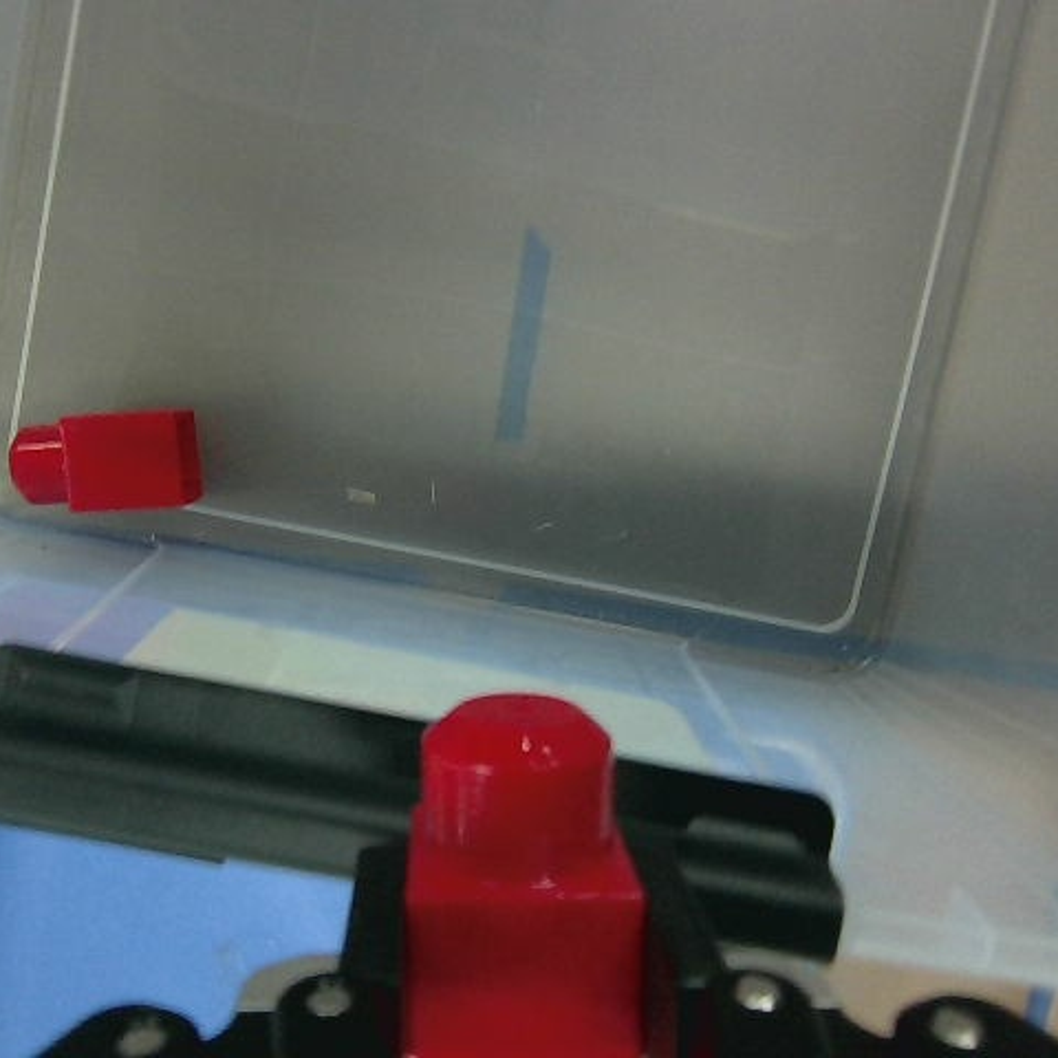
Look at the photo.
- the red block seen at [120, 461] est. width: 3.0 cm.
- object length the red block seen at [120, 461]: 6.1 cm.
